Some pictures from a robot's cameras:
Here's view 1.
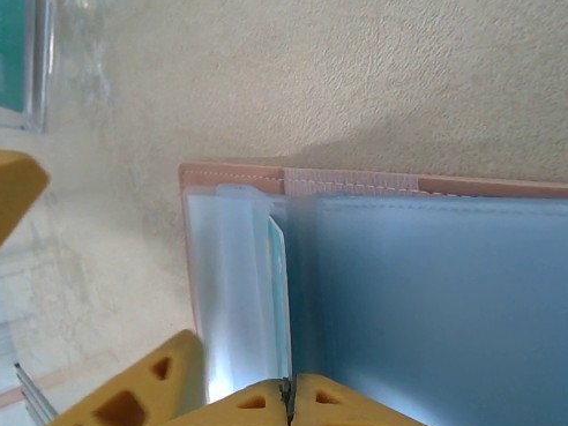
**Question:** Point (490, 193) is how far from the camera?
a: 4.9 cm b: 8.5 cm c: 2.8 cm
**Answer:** b

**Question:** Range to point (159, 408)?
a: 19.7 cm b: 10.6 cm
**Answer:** b

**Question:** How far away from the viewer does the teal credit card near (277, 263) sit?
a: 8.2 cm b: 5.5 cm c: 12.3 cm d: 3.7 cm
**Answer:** c

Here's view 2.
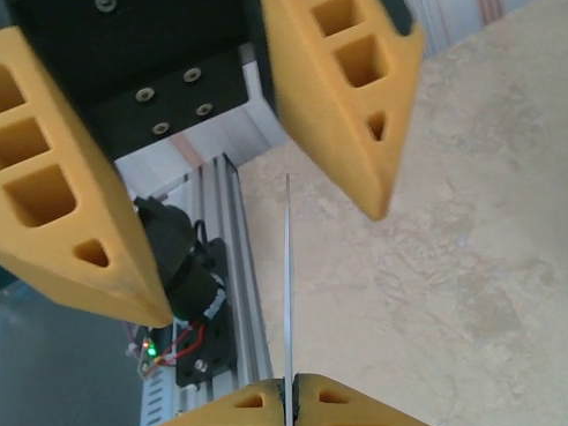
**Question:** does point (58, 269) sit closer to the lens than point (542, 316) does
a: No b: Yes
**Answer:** b

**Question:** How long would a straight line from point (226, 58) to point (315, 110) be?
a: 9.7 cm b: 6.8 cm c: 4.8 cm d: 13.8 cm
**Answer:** c

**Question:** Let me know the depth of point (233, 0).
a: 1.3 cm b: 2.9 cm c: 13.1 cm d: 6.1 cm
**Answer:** c

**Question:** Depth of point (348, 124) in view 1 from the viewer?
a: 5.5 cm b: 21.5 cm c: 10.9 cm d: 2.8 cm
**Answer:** c

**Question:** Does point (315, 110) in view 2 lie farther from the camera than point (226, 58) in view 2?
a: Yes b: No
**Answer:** b

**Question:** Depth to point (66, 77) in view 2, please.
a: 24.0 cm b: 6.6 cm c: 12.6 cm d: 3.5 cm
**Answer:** c

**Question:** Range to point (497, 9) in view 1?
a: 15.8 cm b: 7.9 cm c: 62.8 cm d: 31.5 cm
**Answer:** b

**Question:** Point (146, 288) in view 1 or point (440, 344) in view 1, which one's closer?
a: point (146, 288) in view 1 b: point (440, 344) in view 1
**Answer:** b

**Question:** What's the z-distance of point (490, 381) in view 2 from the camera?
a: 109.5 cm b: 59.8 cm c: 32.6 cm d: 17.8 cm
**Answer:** c

